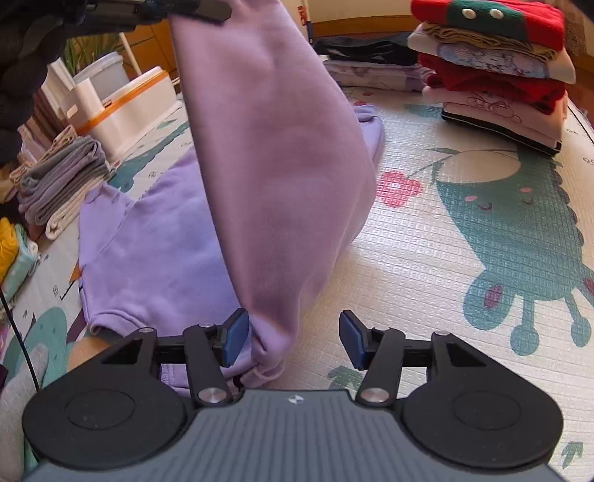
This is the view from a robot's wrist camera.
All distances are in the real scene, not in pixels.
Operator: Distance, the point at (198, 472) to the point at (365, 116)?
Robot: ~42.0 cm
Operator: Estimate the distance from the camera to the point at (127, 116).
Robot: ~68.6 cm
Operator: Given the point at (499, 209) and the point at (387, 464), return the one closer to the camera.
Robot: the point at (387, 464)
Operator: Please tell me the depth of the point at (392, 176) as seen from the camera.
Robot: ~29.1 cm
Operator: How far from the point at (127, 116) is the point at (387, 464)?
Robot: ~96.6 cm
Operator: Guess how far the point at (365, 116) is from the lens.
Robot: ~36.2 cm
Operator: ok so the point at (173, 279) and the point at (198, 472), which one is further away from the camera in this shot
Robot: the point at (173, 279)
